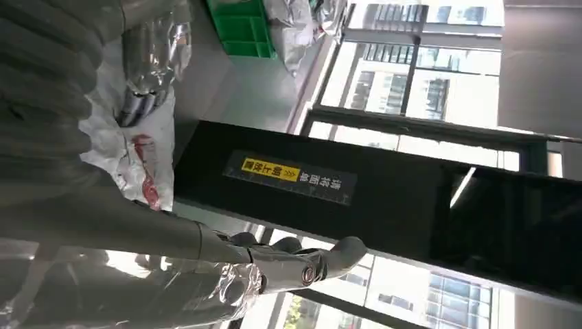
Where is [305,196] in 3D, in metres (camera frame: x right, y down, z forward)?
(0.019, 0.043, 0.426)

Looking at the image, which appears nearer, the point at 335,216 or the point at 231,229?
the point at 335,216

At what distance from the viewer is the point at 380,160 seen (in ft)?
1.42

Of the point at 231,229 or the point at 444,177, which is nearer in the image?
the point at 444,177

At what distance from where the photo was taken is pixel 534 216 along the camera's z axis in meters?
0.35

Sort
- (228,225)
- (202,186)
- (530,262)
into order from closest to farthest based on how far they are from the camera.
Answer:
(530,262), (202,186), (228,225)

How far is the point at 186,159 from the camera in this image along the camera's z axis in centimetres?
50.0

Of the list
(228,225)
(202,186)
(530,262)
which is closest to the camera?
(530,262)

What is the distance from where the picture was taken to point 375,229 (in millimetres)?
384

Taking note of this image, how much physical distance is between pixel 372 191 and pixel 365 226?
52 mm

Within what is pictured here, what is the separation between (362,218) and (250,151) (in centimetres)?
20.6

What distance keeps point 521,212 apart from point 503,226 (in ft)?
0.10

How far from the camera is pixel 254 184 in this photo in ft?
1.48

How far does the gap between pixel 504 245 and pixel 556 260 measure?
51 millimetres

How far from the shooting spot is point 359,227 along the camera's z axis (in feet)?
1.28

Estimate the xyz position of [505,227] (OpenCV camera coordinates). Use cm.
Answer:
(25.8, 7.4, 35.5)

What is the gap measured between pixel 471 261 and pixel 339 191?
0.589 ft

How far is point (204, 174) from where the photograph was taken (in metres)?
0.48

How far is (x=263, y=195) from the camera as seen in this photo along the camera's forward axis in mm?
440

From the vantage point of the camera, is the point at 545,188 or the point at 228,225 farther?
the point at 228,225

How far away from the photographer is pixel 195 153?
19.77 inches

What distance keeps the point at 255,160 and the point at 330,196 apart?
0.13 metres

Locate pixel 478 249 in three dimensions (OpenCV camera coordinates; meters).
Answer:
(0.222, 0.099, 0.351)
